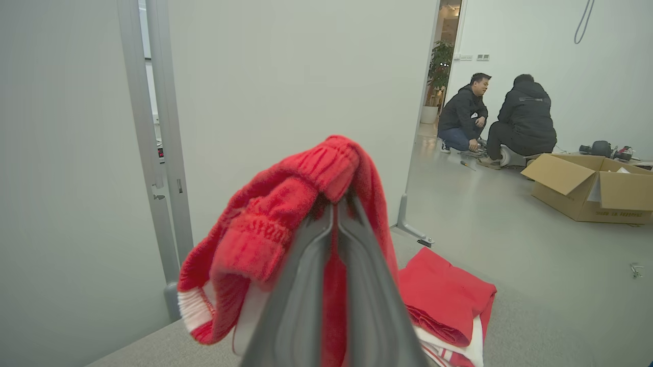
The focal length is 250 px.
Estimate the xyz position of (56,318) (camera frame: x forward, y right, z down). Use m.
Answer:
(0.463, -0.543, 0.291)

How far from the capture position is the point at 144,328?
590 millimetres

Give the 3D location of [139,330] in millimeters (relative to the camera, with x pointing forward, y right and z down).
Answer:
(582, -455, 378)

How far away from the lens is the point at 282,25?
50.3 cm

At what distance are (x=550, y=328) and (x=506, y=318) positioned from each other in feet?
0.283

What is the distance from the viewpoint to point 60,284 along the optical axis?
455mm

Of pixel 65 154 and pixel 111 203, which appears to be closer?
pixel 65 154

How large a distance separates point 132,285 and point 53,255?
0.166m

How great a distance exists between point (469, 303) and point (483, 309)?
2.3cm

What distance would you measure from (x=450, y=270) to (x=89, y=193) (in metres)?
0.725

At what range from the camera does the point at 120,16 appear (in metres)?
0.340

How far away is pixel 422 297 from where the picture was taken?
0.420 m

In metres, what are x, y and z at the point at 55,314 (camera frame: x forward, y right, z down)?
(0.459, -0.542, 0.280)

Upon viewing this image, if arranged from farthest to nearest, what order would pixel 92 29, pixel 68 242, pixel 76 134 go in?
pixel 68 242, pixel 76 134, pixel 92 29

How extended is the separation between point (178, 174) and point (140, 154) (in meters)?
0.084

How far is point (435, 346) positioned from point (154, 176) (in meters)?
0.603

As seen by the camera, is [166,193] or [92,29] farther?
[166,193]

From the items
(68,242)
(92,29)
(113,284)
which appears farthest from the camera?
(113,284)

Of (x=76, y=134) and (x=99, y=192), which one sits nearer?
(x=76, y=134)

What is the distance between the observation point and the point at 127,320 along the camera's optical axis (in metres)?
0.559

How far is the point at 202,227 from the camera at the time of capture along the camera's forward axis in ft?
2.047

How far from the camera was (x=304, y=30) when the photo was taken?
21.17 inches

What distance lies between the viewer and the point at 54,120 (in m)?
0.389
